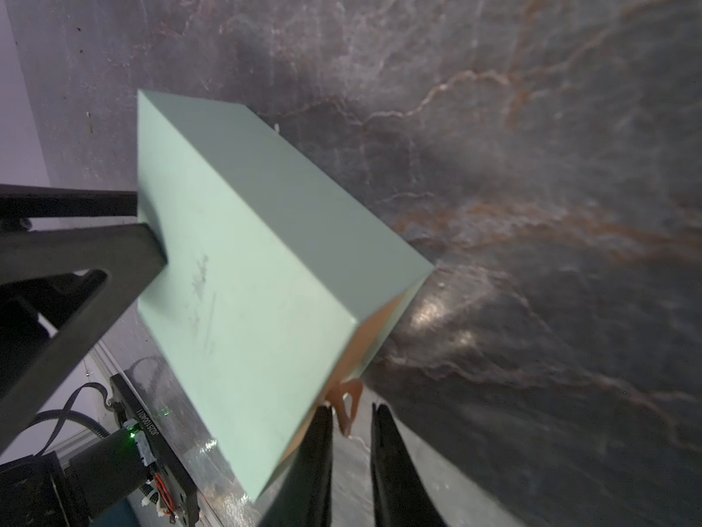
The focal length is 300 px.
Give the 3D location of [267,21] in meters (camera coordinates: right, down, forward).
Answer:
(-0.025, -0.069, 0.088)

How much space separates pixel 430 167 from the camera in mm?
70

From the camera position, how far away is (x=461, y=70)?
0.202 ft

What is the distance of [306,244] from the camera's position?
0.064 m

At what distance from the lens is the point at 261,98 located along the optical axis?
3.87 inches

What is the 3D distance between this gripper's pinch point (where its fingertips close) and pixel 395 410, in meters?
0.015

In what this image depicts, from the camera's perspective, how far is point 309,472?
0.069 meters

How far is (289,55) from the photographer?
8.7 cm

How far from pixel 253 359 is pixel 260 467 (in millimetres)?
35

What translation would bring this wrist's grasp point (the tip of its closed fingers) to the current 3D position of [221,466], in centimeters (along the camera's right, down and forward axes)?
(-9.5, 9.0, 12.2)

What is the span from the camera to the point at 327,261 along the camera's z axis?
0.063 metres

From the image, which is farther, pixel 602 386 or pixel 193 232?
pixel 193 232

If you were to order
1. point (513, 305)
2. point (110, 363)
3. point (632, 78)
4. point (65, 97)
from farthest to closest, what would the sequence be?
point (110, 363)
point (65, 97)
point (513, 305)
point (632, 78)

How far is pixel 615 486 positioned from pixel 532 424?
18mm

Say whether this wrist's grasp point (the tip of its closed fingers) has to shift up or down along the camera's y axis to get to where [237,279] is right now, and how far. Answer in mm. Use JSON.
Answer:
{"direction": "up", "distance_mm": 45}

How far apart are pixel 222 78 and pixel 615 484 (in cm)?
15.6

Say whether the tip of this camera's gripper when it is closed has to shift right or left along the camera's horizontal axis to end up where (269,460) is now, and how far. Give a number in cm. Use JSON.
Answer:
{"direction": "left", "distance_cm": 2.2}

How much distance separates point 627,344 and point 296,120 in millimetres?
96

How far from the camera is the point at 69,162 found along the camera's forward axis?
10.24 inches

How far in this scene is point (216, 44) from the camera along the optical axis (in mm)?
104

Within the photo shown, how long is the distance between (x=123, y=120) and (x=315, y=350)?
18.9 cm

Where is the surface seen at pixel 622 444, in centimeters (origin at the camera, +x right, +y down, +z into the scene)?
(5.6, 3.5, 6.2)

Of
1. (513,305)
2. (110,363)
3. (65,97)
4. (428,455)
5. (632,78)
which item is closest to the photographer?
(632,78)

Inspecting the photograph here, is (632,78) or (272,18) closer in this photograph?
(632,78)

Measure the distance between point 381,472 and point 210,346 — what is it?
0.057 metres

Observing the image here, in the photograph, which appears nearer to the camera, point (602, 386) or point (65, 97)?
point (602, 386)

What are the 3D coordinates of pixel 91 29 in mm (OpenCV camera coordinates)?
(-149, -124, 164)
